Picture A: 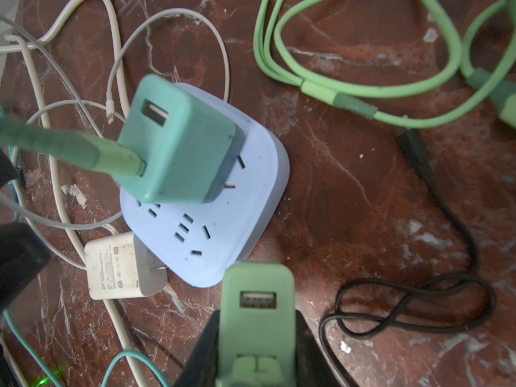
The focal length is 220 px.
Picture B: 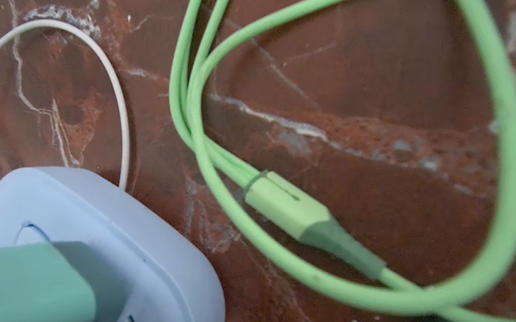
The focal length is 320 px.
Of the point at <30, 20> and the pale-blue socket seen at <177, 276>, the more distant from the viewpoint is the point at <30, 20>.
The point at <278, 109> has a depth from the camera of 11.1 cm.
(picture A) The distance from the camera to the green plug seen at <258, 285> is 7.5 cm.
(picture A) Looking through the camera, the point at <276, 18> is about 14.1 cm away.
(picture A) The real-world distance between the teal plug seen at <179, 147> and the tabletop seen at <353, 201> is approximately 9.6 cm.
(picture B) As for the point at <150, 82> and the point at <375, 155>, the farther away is the point at <150, 82>.
